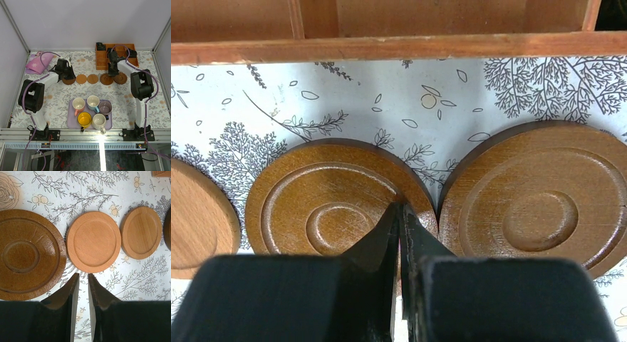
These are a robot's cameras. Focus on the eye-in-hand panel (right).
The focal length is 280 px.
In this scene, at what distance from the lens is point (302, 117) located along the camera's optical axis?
14.1cm

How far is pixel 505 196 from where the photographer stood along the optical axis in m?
0.145

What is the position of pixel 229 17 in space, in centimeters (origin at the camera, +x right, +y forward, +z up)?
(-7.6, 12.3, 7.0)

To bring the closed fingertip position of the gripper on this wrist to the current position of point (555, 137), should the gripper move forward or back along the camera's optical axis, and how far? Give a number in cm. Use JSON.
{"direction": "back", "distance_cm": 2.2}

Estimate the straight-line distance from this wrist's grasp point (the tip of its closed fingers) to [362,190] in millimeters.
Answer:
22

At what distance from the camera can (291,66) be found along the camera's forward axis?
0.131m

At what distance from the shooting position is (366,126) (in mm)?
142

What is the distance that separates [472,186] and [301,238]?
101 mm

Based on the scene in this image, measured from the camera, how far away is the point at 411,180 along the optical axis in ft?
0.468

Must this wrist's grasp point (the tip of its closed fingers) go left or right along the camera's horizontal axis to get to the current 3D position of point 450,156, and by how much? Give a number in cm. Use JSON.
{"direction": "right", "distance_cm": 2.6}

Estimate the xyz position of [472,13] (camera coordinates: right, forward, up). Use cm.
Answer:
(3.0, 11.6, 6.7)

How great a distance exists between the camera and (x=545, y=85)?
12.9 cm

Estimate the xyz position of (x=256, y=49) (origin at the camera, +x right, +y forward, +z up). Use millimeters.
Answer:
(-44, 83, 38)

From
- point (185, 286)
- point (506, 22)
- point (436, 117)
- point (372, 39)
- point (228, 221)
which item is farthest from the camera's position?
point (185, 286)

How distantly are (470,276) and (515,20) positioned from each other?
0.121m

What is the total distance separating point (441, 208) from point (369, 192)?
0.039 m

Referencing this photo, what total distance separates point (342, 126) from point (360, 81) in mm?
24

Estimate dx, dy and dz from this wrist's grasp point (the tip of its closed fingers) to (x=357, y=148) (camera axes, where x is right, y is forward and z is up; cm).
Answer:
(-2.0, -1.3, 3.1)

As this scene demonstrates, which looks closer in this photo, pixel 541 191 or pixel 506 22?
pixel 506 22

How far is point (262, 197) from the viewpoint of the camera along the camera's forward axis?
149 mm

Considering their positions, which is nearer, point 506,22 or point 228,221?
point 506,22

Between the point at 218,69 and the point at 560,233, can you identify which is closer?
the point at 218,69

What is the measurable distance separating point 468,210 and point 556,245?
0.057m

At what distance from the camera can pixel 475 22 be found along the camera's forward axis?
0.117 metres

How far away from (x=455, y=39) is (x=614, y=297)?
0.662ft

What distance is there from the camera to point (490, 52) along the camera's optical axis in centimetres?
8.1

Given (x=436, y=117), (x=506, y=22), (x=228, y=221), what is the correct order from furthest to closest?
1. (x=228, y=221)
2. (x=436, y=117)
3. (x=506, y=22)
